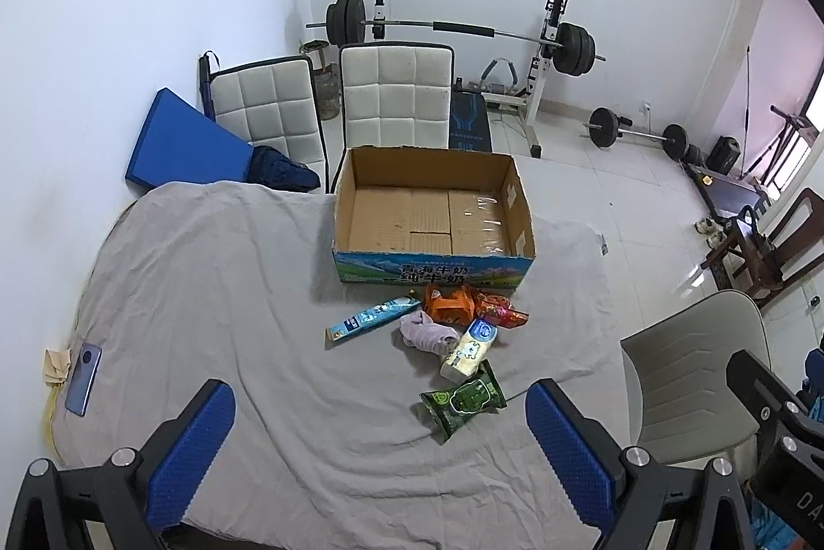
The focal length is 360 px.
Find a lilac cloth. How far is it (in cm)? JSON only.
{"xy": [426, 336], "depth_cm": 52.4}
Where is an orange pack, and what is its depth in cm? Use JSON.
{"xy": [449, 301], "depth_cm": 56.3}
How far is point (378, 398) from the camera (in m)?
0.523
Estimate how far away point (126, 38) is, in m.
0.572
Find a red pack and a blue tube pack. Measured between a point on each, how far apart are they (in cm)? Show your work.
Red pack: at (500, 311), depth ≈ 51.3 cm
Blue tube pack: at (368, 319), depth ≈ 57.2 cm
Offset in the image plane ≈ 20.2 cm
Depth offset = 57.2 − 51.3 = 5.9 cm
Total distance = √(offset in the image plane² + depth offset²) = √(20.2² + 5.9²) = 21.0 cm
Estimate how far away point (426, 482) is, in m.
0.448
